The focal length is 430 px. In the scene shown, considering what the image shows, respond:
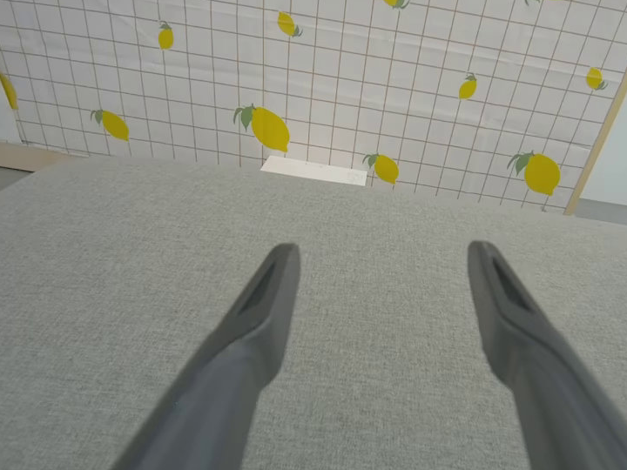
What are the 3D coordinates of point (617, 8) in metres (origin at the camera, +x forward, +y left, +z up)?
(0.661, -0.529, 0.399)

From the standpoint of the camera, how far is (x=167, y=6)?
0.80m

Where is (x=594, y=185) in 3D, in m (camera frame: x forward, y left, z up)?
(1.021, -0.732, 0.130)

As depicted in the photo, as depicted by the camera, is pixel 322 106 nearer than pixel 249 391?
No

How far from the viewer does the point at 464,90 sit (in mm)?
786

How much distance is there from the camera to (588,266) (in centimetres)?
31.2

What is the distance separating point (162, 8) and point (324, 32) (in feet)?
0.99

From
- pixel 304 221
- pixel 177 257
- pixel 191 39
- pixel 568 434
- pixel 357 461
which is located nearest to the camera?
pixel 568 434

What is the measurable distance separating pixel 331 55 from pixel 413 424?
74.1cm

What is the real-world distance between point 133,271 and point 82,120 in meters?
0.84

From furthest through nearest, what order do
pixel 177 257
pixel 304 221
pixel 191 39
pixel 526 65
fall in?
pixel 191 39 → pixel 526 65 → pixel 304 221 → pixel 177 257

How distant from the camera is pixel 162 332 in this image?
240mm

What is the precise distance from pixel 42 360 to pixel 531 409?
9.21 inches

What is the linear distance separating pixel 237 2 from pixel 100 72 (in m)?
0.33

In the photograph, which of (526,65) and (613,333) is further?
(526,65)

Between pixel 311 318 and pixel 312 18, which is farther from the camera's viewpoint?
pixel 312 18

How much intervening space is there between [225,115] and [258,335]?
0.89 metres

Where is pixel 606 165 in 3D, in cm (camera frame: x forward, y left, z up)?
(98.3, -74.0, 17.7)

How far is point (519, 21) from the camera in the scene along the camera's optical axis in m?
0.70

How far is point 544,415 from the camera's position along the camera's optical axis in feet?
0.20

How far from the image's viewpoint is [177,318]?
249 millimetres

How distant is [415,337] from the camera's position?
240 millimetres

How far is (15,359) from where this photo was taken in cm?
22.6
